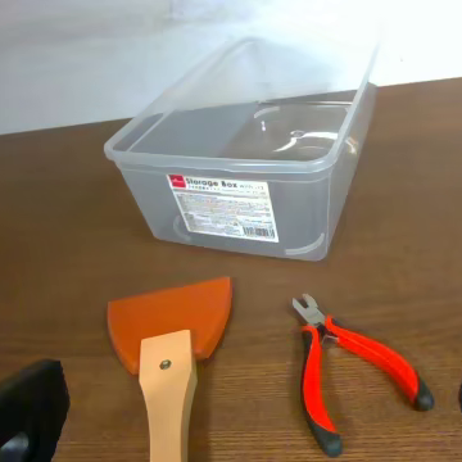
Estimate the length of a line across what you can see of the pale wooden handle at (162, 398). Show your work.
Physical span ≈ 2.8 cm
Endpoints: (145, 400), (192, 395)
Apparent span = √((192 − 145)² + (400 − 395)²) = 47 px
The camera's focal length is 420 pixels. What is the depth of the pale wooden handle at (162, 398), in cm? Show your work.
Distance from the camera = focal length × physical span ÷ apparent span = 420 × 2.8 ÷ 47 = 25.0 cm
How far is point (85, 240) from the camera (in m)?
0.41
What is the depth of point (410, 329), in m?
0.28
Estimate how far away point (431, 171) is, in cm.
41.6
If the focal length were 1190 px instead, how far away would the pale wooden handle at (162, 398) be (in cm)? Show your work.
Distance from the camera = focal length × physical span ÷ apparent span = 1190 × 2.8 ÷ 47 = 70.9 cm
